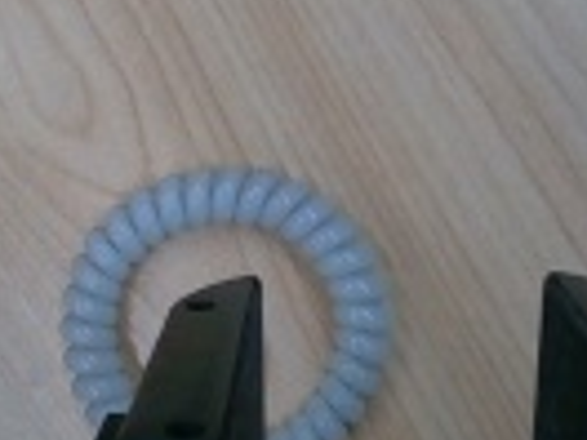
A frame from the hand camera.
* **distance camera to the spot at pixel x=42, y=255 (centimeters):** 16.1
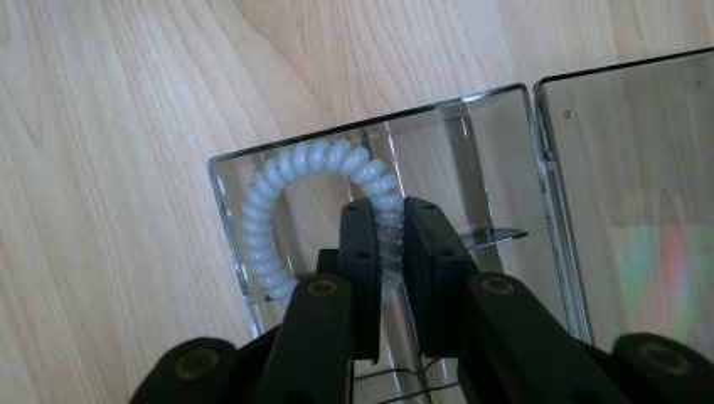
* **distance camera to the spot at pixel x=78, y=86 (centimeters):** 17.5
